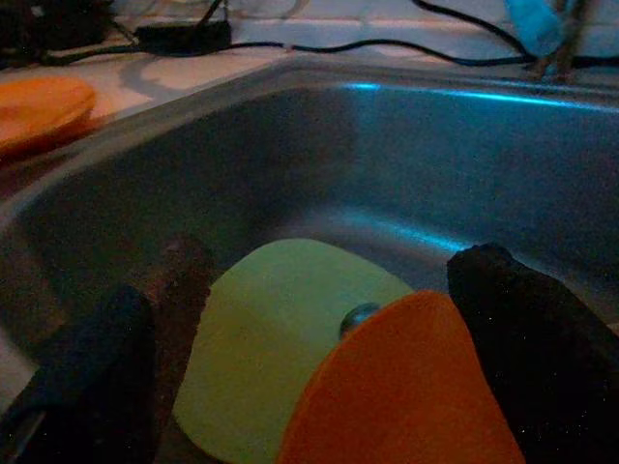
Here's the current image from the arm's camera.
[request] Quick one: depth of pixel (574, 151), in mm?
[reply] Roughly 321 mm from the viewpoint.
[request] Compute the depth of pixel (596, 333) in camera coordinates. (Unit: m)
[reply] Looks like 0.063 m.
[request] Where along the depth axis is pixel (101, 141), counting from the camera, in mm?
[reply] Roughly 286 mm.
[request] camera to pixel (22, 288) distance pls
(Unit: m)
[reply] The depth is 0.187 m.
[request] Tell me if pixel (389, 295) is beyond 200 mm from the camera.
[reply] Yes
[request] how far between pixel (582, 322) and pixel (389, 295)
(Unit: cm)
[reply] Somewhere around 32.3 cm.
